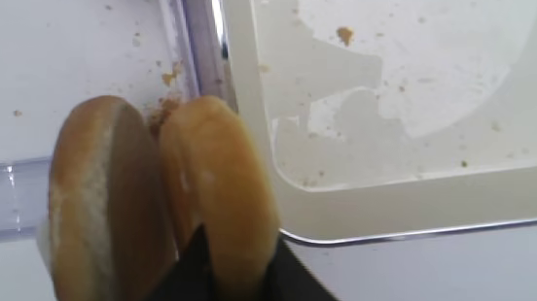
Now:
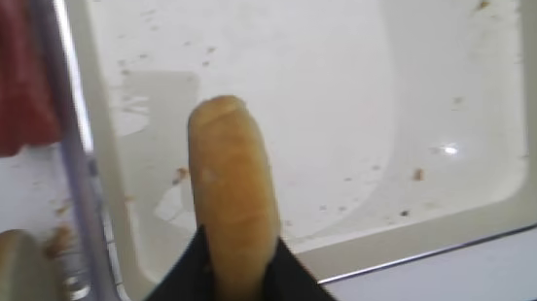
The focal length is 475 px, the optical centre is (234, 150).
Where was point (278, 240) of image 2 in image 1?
on the gripper
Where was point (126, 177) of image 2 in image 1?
[262, 33]
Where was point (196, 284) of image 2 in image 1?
on the gripper
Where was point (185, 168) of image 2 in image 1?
[349, 25]
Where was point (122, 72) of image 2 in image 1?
out of view
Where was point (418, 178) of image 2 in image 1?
out of view
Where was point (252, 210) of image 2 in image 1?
moved
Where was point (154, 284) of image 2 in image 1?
[285, 184]
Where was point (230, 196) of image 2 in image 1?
moved
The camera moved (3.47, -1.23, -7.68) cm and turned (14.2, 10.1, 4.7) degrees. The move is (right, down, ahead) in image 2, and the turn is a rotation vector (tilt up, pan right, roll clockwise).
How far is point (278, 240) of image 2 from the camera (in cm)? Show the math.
Match in image 1: it moves with the camera, so can't triangulate
Depth by eye ≈ 10.6 cm
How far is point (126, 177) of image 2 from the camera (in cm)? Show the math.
Match in image 1: (262, 33)
Lens distortion: small
With the camera's turn undone = (262, 33) rotated by (-14.2, -10.1, -4.7) degrees = (173, 154)
Shift in x = 173 − 126 = 47 px
Pixels from centre = 173 − 234 = -61 px
Depth = (focal length × move right − pixels from centre × move ahead) ÷ shift = (475 × 3.47 − (-61) × (-7.68)) ÷ 47 = (1648.25 − 468.48) ÷ 47 = 1179.77 ÷ 47 = 25.1 cm
